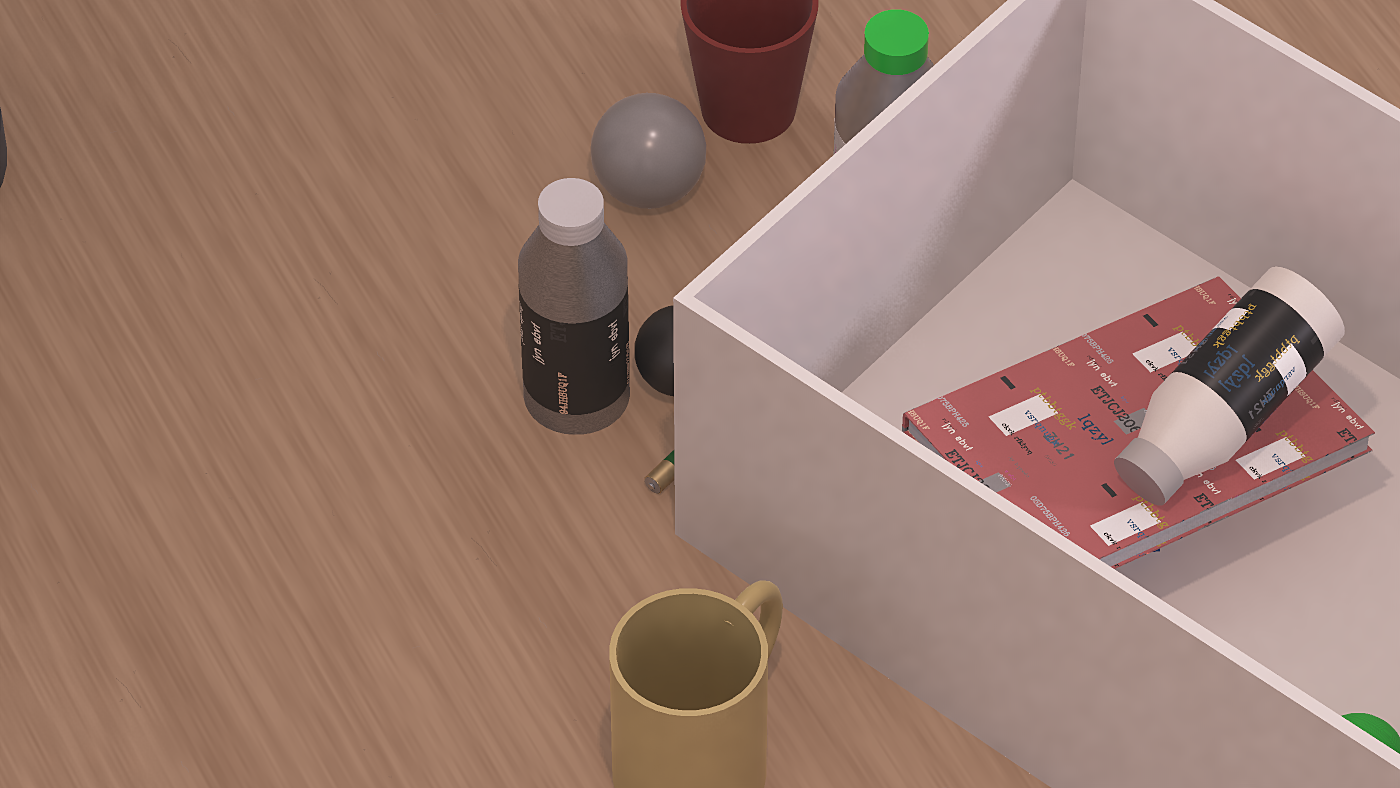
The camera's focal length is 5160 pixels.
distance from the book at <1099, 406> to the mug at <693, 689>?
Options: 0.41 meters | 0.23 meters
0.23 meters

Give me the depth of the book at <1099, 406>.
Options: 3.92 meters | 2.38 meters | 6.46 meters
2.38 meters

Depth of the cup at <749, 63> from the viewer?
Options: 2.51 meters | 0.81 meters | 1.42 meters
2.51 meters

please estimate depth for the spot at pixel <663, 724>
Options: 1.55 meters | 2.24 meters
2.24 meters

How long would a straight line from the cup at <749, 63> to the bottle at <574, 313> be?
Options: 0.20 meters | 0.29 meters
0.20 meters

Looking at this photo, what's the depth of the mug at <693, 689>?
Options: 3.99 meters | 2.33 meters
2.33 meters

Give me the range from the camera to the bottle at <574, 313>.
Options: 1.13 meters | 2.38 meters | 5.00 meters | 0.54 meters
2.38 meters

